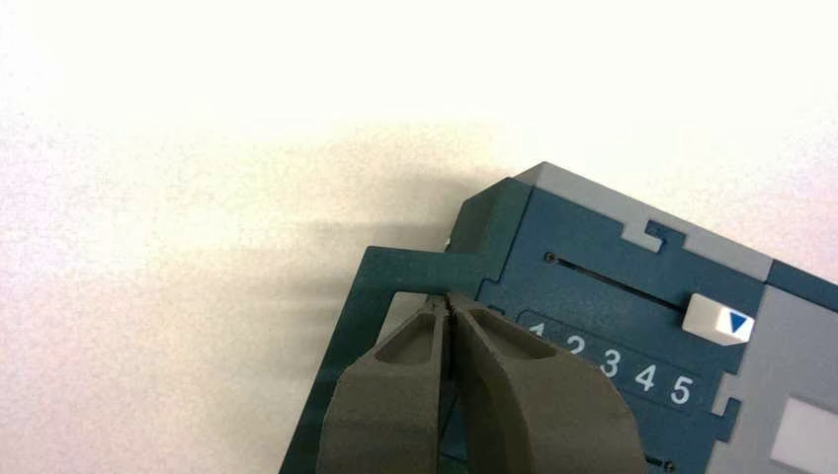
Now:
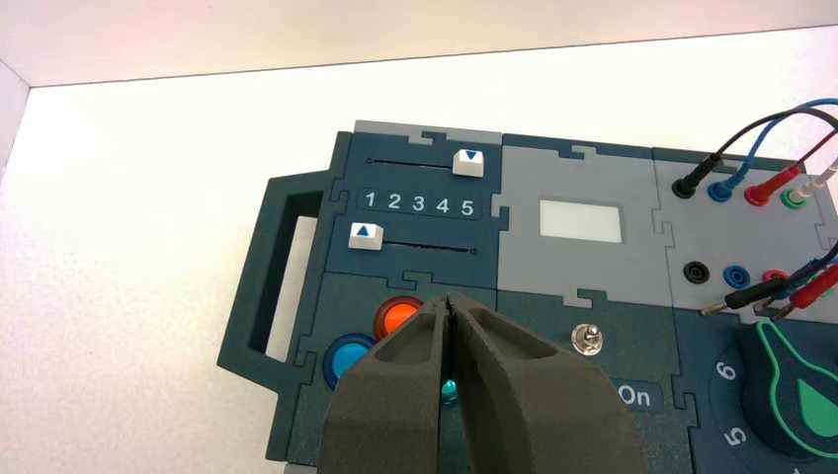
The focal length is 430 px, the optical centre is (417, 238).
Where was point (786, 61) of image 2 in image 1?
out of view
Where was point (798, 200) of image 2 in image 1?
out of view
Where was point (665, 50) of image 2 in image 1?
out of view
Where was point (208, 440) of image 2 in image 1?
out of view
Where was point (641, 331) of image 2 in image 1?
out of view
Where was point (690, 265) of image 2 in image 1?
out of view
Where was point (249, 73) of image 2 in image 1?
out of view
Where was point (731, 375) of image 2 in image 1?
out of view
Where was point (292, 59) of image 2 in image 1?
out of view
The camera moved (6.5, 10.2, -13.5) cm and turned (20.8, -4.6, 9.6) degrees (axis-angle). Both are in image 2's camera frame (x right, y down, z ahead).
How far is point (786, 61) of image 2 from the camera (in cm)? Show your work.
Same point in image 1: out of view, so can't triangulate
Depth ~ 43.6 cm
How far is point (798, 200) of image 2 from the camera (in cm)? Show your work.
Same point in image 1: out of view, so can't triangulate
Depth ~ 26.4 cm
